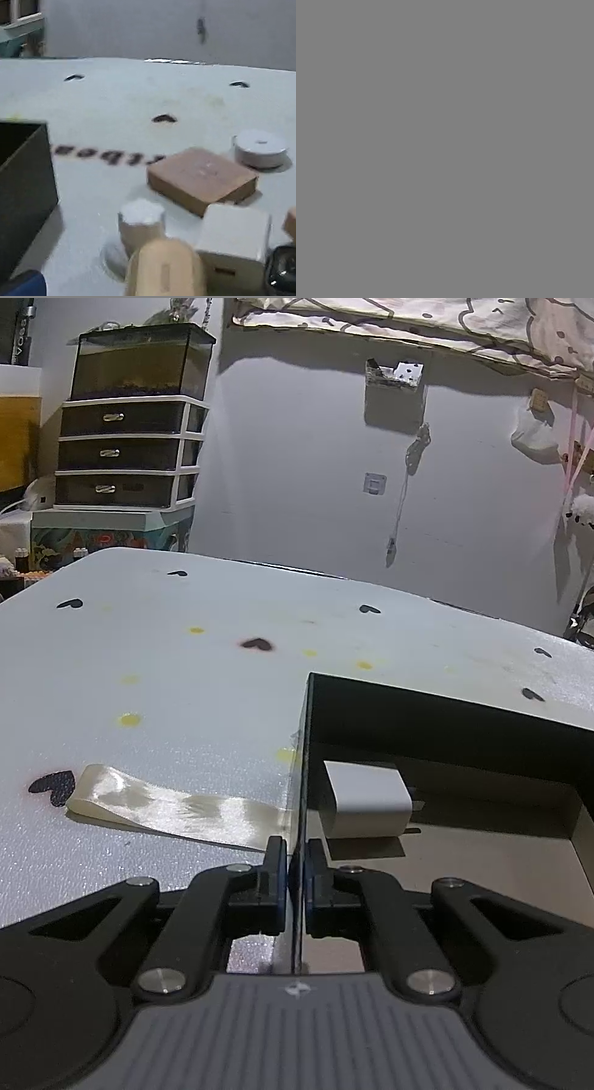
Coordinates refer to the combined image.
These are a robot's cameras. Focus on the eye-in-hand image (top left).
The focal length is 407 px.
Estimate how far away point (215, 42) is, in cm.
118.4
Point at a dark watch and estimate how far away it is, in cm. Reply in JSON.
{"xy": [287, 272], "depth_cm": 22.9}
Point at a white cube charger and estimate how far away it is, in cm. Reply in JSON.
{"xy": [235, 247], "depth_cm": 22.7}
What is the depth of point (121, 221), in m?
0.240
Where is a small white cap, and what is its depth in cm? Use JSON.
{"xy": [142, 226], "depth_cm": 23.4}
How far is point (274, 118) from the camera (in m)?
0.462
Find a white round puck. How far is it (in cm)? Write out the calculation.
Pixel: (262, 149)
Edges: (233, 150), (287, 150)
Size in the image = 287 − 233 = 54 px
True size ≈ 4.9 cm
Distance = focal length × true size / size in the image = 407 × 4.9 / 54 = 36.9 cm
